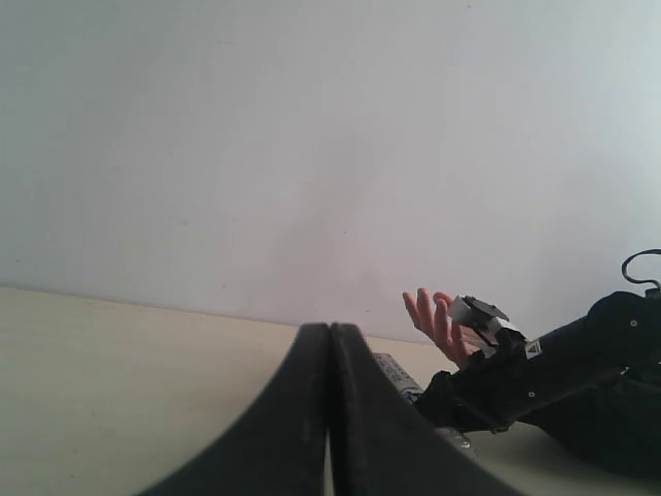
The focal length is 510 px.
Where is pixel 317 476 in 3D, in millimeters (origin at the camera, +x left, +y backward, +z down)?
(1, -62, 31)

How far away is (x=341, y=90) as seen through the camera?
699 mm

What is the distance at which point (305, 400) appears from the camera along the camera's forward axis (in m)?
0.082

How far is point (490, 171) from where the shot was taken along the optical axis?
84.2cm

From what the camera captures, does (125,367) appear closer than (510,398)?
No

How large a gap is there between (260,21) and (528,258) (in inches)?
24.79

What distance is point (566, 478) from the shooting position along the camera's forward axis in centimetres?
63.7

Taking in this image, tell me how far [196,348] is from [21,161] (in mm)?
295

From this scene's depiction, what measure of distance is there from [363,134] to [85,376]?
462 millimetres

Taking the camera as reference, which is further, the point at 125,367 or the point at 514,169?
the point at 514,169

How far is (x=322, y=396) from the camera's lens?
89 mm

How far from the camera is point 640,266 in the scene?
3.511 feet

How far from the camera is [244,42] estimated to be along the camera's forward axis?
2.071ft

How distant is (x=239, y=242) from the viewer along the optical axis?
2.335 feet

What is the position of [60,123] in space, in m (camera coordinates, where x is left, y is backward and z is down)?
(0.305, -0.584, -0.115)

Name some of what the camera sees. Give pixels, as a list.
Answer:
- bottle (397, 374)

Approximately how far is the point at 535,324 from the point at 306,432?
40.58 inches

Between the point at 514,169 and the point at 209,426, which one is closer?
the point at 209,426
